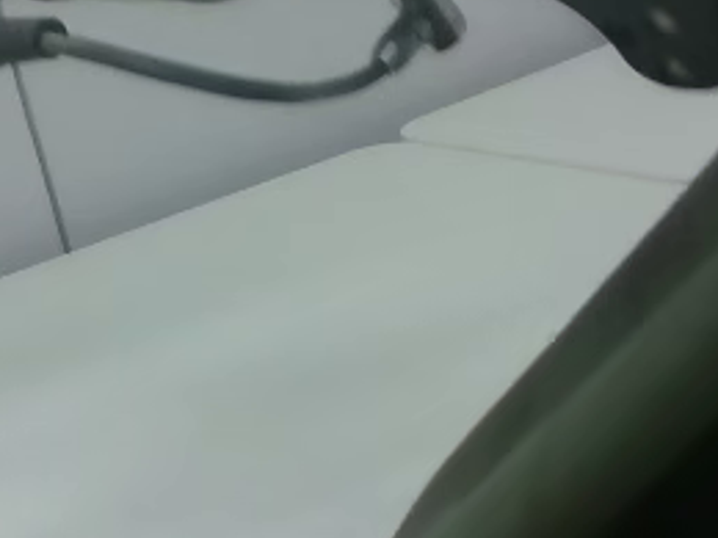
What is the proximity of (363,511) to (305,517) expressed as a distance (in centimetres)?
2.0

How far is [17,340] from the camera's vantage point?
0.767m

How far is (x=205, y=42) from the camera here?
948 millimetres

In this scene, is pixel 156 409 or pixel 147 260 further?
pixel 147 260

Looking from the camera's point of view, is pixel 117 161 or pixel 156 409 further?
pixel 117 161

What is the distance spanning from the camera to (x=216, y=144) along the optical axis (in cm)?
96.3

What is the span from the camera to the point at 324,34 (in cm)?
98.6

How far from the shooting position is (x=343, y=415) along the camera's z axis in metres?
0.598

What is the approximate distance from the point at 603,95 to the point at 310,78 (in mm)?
168

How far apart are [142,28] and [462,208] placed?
0.752ft

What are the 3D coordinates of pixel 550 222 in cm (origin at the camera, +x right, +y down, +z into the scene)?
(8.6, -2.1, 76.2)

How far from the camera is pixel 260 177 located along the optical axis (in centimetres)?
98.3

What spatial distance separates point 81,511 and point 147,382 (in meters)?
0.117

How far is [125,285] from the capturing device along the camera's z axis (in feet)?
2.680

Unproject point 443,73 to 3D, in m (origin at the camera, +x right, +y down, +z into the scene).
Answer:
(0.051, -0.120, 1.033)

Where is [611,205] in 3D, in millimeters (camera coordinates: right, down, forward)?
(113, -28, 765)

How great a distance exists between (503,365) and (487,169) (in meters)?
0.273

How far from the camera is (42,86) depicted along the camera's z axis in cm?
90.3

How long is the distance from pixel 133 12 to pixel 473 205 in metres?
0.236

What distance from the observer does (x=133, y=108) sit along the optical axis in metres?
0.932
